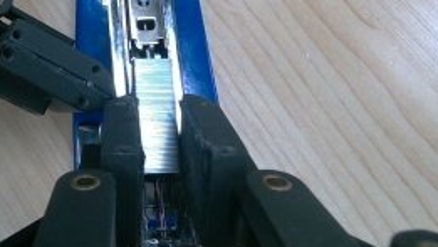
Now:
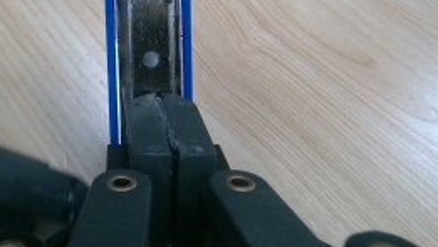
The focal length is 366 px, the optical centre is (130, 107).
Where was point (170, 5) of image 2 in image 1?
out of view
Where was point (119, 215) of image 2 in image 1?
on the gripper
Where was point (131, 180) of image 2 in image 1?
on the gripper
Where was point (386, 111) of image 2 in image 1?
out of view
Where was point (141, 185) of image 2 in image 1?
on the gripper
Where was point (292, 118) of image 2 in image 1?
out of view
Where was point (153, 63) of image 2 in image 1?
out of view
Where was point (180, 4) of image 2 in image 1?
out of view
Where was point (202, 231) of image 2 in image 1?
on the gripper
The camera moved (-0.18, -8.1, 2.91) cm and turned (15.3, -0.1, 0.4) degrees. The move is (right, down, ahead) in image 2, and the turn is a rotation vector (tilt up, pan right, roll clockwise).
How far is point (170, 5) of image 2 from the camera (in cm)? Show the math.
Same point in image 1: out of view, so can't triangulate
Depth ≈ 10.3 cm
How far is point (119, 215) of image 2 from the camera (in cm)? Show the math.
Same point in image 1: it moves with the camera, so can't triangulate
Depth ≈ 6.1 cm
